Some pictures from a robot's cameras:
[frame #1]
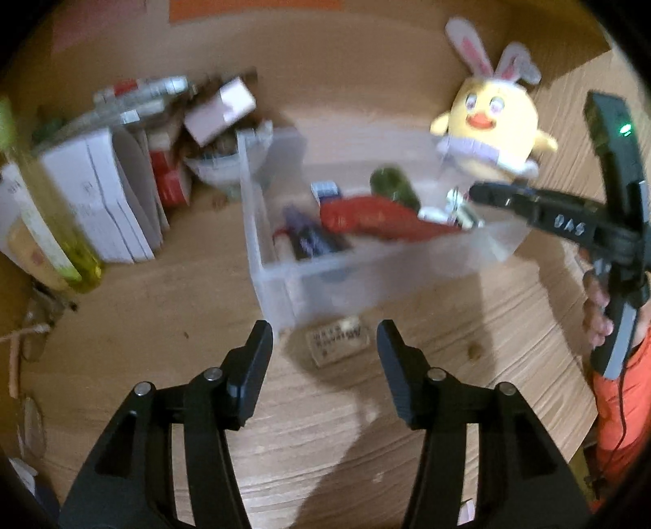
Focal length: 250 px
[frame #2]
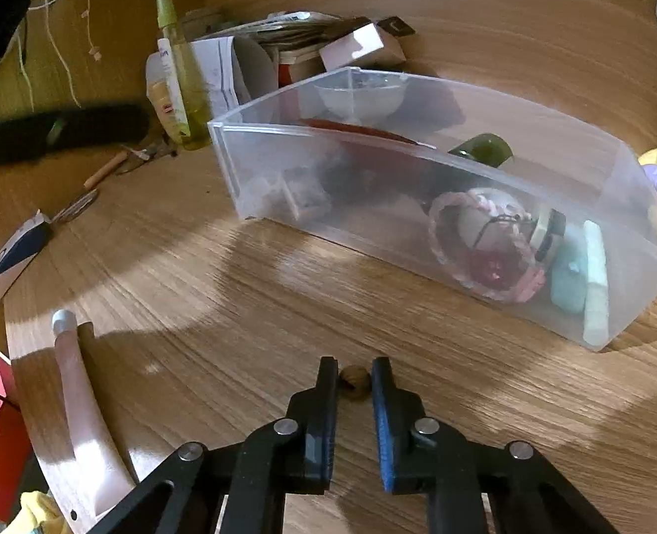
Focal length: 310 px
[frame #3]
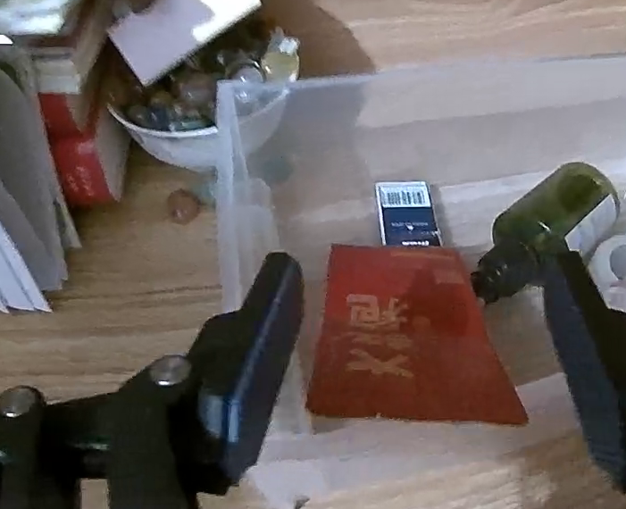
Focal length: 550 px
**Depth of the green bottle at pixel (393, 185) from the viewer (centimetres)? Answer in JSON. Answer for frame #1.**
{"result_cm": 22.4}

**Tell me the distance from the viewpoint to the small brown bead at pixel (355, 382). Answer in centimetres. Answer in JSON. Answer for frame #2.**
{"result_cm": 12.3}

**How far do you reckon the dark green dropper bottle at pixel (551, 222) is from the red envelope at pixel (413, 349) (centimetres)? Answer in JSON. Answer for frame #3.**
{"result_cm": 10.1}

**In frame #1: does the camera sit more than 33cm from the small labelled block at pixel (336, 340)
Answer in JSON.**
{"result": false}

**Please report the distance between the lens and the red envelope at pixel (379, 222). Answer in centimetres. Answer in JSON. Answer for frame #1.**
{"result_cm": 17.4}

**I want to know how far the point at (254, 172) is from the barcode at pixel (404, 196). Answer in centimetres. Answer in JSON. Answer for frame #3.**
{"result_cm": 7.7}

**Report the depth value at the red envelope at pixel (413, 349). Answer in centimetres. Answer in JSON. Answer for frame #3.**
{"result_cm": 15.8}

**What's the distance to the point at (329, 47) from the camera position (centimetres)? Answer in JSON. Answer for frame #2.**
{"result_cm": 27.3}

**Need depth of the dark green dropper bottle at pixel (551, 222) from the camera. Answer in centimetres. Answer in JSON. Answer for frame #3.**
{"result_cm": 21.8}

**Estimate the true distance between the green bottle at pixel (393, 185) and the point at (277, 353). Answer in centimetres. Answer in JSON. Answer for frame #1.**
{"result_cm": 17.8}

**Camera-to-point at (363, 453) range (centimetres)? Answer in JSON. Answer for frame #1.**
{"result_cm": 12.1}

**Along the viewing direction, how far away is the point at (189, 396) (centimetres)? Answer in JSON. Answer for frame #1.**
{"result_cm": 6.1}

